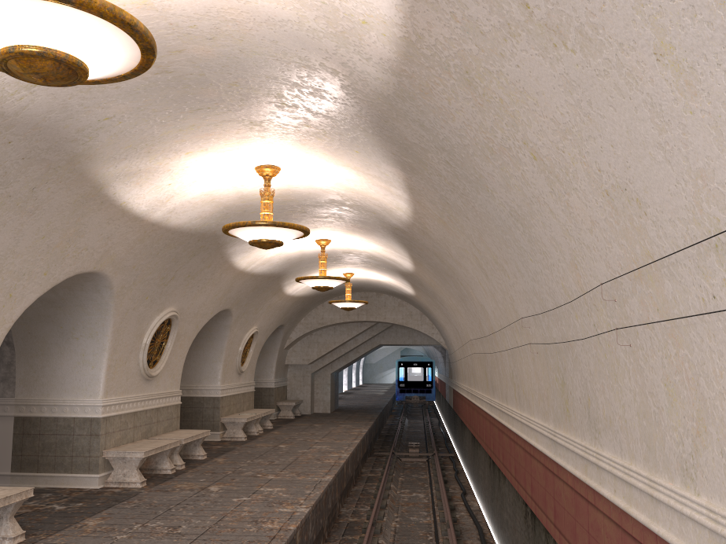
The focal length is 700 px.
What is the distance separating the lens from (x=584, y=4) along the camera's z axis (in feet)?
7.53

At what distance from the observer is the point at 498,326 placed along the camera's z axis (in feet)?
27.1

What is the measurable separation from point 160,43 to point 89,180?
2.39 meters

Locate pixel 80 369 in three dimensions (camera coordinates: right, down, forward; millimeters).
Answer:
(-4015, 1381, 9851)

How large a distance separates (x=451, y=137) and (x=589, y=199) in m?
1.60

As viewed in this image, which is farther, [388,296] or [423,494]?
[388,296]

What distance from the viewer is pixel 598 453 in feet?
14.1

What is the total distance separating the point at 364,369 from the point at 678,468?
56950 mm

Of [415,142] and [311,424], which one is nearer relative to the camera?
[415,142]

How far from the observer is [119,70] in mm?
3478

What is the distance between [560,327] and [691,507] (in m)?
2.17

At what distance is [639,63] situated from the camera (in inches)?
87.6

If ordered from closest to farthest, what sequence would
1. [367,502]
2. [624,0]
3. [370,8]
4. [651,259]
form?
1. [624,0]
2. [651,259]
3. [370,8]
4. [367,502]

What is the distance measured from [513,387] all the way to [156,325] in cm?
586

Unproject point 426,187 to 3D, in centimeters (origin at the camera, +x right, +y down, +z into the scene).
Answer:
(59, -79, 653)

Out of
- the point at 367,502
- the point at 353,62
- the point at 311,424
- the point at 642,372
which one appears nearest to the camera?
the point at 642,372

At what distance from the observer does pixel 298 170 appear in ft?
26.8

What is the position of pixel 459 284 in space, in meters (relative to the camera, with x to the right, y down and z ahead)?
(1.36, 0.18, 9.82)

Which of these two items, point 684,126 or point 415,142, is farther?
point 415,142

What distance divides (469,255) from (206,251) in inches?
195

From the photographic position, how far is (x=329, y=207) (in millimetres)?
10015

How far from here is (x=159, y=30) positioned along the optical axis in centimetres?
476

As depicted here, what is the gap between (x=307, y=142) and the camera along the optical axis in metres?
7.00
